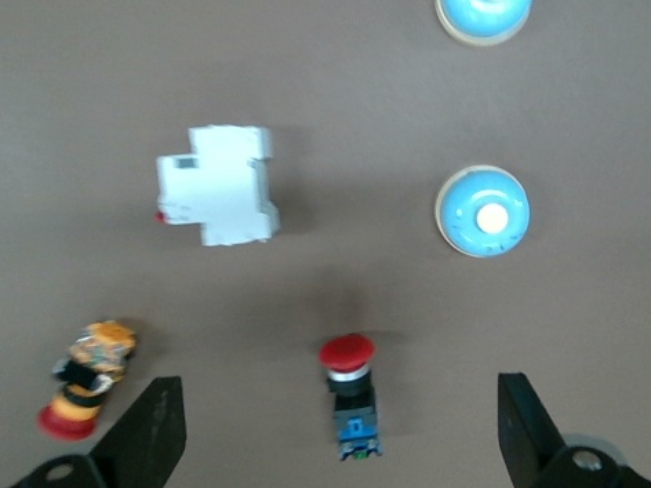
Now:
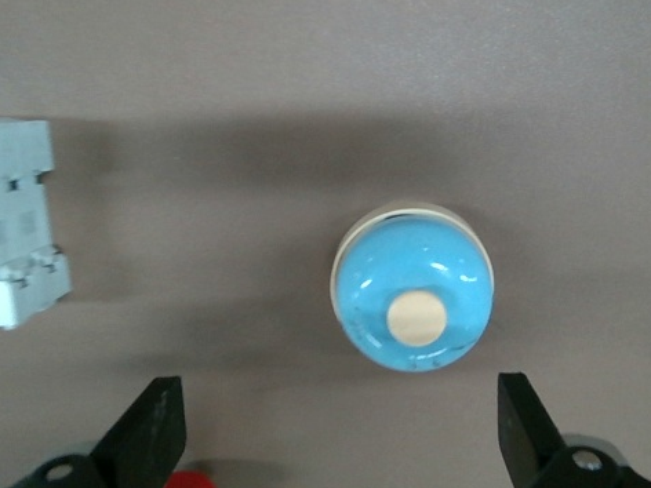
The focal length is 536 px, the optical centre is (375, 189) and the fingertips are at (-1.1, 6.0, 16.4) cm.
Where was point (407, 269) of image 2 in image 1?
[484, 195]
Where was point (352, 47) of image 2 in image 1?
[441, 79]
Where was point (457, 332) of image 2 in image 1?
[514, 226]
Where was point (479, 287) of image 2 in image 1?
[523, 204]
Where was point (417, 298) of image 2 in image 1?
[492, 208]
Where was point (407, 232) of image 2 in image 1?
[481, 177]
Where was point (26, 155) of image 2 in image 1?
[265, 146]
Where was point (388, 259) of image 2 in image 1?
[473, 191]
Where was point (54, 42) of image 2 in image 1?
[275, 83]
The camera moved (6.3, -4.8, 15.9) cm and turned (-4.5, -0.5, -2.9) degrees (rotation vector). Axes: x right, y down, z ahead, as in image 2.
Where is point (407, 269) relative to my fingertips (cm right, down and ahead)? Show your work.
In image 1: (484, 195)
Lens distortion: small
Corrected for the turn = (484, 195) rotated by (4.5, 0.5, 2.9) degrees = (490, 158)
Shift in y = 158 - 269 = -111 px
Pixels from centre = 158 - 189 = -31 px
Depth = (focal length · move down - pixels from centre · move ahead) / shift = (536 · (-4.8) - (-31) · 15.9) / (-111) = (-2572.8 - (-492.9)) / (-111) = -2079.9 / (-111) = 18.7 cm
Right of the camera = (x - centre x) · depth / focal length = (407 - 375) · 18.7 / 536 = 1.1 cm
Down from the camera = (y - centre y) · depth / focal length = (269 - 189) · 18.7 / 536 = 2.8 cm
Offset = (right, down, depth) - fingertips = (1.1, 2.8, 18.7) - (-1.1, 6.0, 16.4) = (2.2, -3.2, 2.3) cm
Between the fingers? no
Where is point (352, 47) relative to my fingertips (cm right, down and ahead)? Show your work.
In image 1: (441, 79)
Lens distortion: small
Corrected for the turn = (441, 79) rotated by (4.5, 0.5, 2.9) degrees = (454, 38)
Shift in x = 454 - 352 = 102 px
Pixels from centre = 454 - 375 = 79 px
Depth = (focal length · move right - pixels from centre · move ahead) / shift = (536 · 6.3 - 79 · 15.9) / 102 = (3376.8 - 1256.1) / 102 = 2120.7 / 102 = 20.8 cm
Right of the camera = (x - centre x) · depth / focal length = (352 - 375) · 20.8 / 536 = -0.9 cm
Down from the camera = (y - centre y) · depth / focal length = (47 - 189) · 20.8 / 536 = -5.5 cm
Offset = (right, down, depth) - fingertips = (-0.9, -5.5, 20.8) - (-1.1, 6.0, 16.4) = (0.2, -11.5, 4.4) cm
Between the fingers? no
